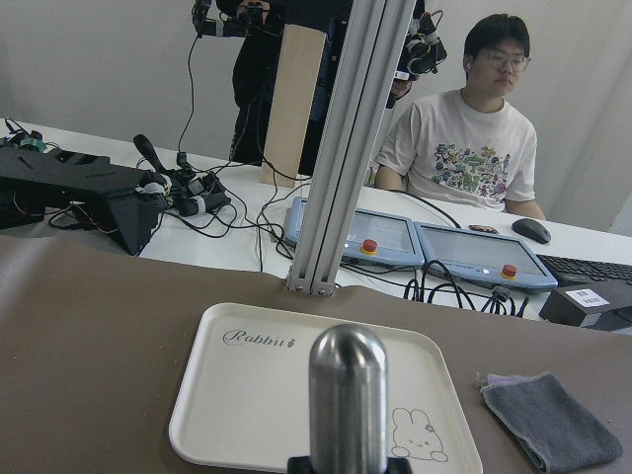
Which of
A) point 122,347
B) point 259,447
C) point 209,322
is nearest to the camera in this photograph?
point 259,447

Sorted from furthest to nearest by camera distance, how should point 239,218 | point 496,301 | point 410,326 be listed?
point 239,218
point 496,301
point 410,326

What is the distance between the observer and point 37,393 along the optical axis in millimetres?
431

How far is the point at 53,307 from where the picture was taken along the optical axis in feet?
1.74

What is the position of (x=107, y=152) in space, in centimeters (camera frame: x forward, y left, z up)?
(118.4, 54.0, 22.5)

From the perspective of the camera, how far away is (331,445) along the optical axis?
122 mm

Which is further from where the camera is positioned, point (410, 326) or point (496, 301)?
point (496, 301)

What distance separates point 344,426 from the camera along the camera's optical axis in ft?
0.40

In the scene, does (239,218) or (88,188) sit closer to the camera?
(88,188)

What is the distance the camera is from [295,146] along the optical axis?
1.19m

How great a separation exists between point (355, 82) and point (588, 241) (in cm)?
114.5

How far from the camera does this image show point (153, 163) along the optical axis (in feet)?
3.44

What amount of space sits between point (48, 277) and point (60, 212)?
1.226ft

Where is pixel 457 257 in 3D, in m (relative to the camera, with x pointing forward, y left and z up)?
(1.037, -0.318, -0.040)

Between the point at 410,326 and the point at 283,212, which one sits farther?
the point at 283,212

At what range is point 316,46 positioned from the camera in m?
1.07

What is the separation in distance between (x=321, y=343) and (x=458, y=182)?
5.211ft

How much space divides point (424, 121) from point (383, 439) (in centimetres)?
160.6

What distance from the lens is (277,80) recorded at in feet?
3.65

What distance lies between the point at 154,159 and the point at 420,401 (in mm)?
810

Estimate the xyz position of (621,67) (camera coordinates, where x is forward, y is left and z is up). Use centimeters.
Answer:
(211.5, -141.4, 79.8)

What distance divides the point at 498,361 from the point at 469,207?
860mm

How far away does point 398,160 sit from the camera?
165.6 cm
